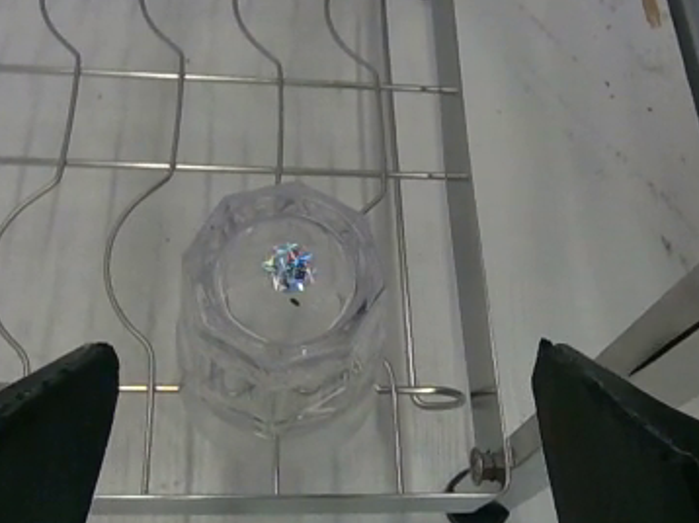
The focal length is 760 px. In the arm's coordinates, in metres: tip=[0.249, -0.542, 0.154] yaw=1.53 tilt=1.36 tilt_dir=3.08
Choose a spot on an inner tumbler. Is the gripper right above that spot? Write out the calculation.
Inner tumbler: at (282, 315)
Going straight down, the gripper lands at: (308, 496)
Error right in the picture ≈ -0.009 m
Error up in the picture ≈ 0.028 m
Picture right, in the arm's axes = (cos(yaw), sin(yaw)) = (cos(1.53), sin(1.53)) = (0.041, 0.999)
Picture up, in the arm's axes = (-sin(yaw), cos(yaw)) = (-0.999, 0.041)
Move = error right · picture right + error up · picture up = -0.009 · (0.041, 0.999) + 0.028 · (-0.999, 0.041) = (-0.028, -0.008) m
New position = tip + move = (0.249, -0.542) + (-0.028, -0.008) = (0.221, -0.550) m
Distance to move = √((-0.028)² + (-0.008)²) = 0.029 m
Lined up (within 0.02 m)? 0.029 ≥ 0.02, so no
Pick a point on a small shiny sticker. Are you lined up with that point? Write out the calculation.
Small shiny sticker: at (291, 266)
Going straight down, the gripper lands at: (308, 496)
Error right in the picture ≈ -0.007 m
Error up in the picture ≈ 0.039 m
Picture right, in the arm's axes = (cos(yaw), sin(yaw)) = (cos(1.53), sin(1.53)) = (0.041, 0.999)
Picture up, in the arm's axes = (-sin(yaw), cos(yaw)) = (-0.999, 0.041)
Move = error right · picture right + error up · picture up = -0.007 · (0.041, 0.999) + 0.039 · (-0.999, 0.041) = (-0.039, -0.005) m
New position = tip + move = (0.249, -0.542) + (-0.039, -0.005) = (0.210, -0.547) m
Distance to move = √((-0.039)² + (-0.005)²) = 0.039 m
Lined up (within 0.02 m)? 0.039 ≥ 0.02, so no
